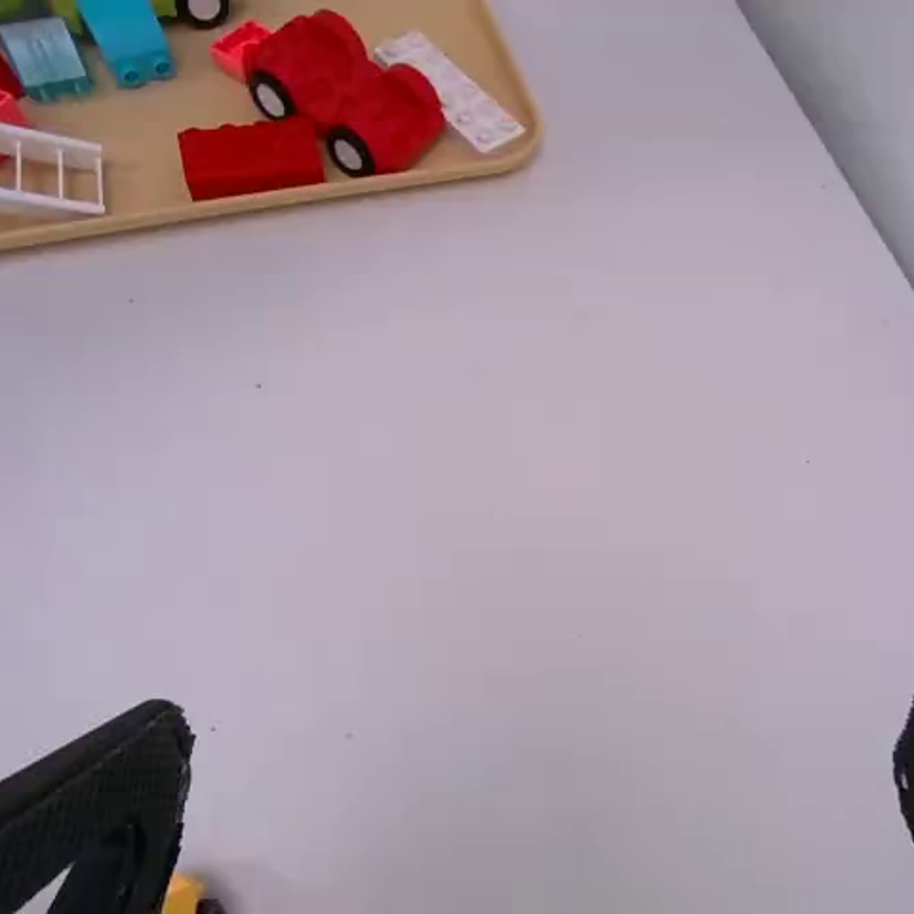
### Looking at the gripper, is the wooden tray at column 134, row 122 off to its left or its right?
In the photo, the wooden tray at column 134, row 122 is found to the left of the gripper.

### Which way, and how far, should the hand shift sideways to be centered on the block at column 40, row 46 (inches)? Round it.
Taken left-right from the claw, the block at column 40, row 46 is located 10 in left.

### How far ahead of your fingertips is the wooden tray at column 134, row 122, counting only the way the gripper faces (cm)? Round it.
Measured along the approach axis, the fingertips are short of the wooden tray at column 134, row 122 by 35 cm.

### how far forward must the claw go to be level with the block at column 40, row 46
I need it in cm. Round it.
The remaining forward travel before the fingers are even with the block at column 40, row 46 is 35 cm.

